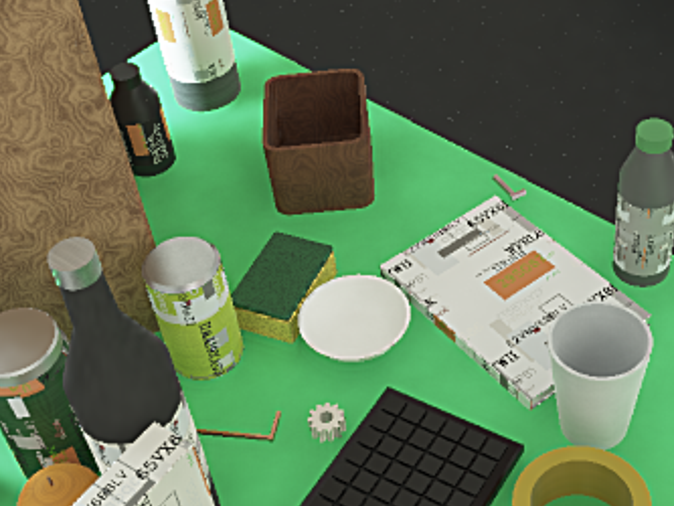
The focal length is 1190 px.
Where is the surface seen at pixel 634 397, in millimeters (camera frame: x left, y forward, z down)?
(-232, 919, 113)

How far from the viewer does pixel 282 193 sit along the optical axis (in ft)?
3.872

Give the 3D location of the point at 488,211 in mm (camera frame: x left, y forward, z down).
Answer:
(-147, 1151, -40)

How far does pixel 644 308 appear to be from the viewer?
41.80 inches

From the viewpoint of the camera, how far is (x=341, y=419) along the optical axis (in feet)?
3.265

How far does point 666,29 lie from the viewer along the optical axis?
269.8cm

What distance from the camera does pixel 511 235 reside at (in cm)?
112.5

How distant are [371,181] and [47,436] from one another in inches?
16.36

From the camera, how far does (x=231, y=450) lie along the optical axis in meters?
1.006

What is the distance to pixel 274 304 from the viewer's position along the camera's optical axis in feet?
3.499

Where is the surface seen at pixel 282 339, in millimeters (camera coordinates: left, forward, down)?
(49, 1080, 78)

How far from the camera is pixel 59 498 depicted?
0.914 metres

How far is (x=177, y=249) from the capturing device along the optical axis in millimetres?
1007

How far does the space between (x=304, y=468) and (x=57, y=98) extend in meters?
0.354
